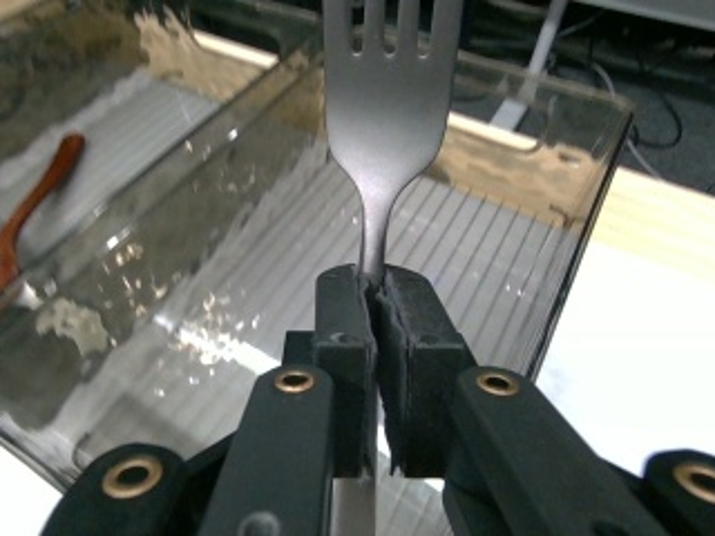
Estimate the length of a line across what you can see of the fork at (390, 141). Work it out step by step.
Physical size ≈ 2.1 cm
Edges: (329, 141), (441, 141)
Size in pixels = 441 - 329 = 112 px
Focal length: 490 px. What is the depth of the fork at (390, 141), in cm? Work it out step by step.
Depth = focal length × physical size / size in pixels = 490 × 2.1 / 112 = 9.2 cm
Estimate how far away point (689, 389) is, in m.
0.225
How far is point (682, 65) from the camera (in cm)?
146.0
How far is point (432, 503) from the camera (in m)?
0.195
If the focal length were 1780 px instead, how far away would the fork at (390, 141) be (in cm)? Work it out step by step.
Depth = focal length × physical size / size in pixels = 1780 × 2.1 / 112 = 33.4 cm
